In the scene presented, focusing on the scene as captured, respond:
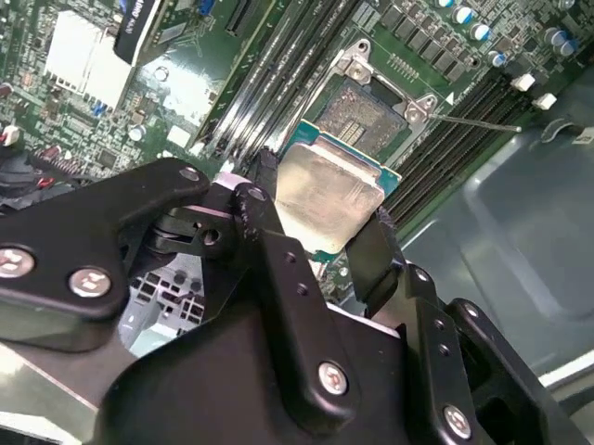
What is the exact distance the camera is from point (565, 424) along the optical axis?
0.275ft

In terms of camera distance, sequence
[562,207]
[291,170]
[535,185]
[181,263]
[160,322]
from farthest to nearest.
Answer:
[181,263] → [160,322] → [535,185] → [562,207] → [291,170]

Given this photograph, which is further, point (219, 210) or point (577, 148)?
point (577, 148)

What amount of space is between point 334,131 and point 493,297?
0.138 metres

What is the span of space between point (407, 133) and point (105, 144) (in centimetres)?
20.8

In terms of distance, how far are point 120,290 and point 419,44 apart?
21.2cm

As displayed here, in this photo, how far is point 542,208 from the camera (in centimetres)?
20.5

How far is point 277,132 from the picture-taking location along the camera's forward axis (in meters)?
0.246

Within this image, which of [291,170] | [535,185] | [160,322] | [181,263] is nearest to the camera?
[291,170]

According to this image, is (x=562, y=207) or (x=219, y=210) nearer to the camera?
(x=219, y=210)

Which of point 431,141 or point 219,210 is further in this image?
point 431,141

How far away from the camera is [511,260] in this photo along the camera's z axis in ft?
0.667

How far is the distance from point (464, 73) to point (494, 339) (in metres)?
0.180

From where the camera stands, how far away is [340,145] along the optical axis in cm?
13.6

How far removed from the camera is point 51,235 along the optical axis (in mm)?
64

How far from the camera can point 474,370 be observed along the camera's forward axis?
0.100 metres

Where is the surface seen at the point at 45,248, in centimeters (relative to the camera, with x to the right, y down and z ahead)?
(-4.2, 0.5, 6.1)

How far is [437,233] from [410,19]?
0.466 feet

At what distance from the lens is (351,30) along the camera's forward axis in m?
0.211

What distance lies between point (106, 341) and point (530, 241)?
21.2cm

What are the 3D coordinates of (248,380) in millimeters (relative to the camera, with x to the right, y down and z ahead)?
(-8, 27, 62)

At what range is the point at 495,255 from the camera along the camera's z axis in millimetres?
215

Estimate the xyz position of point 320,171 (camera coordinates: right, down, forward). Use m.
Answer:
(0.009, -0.018, 0.136)
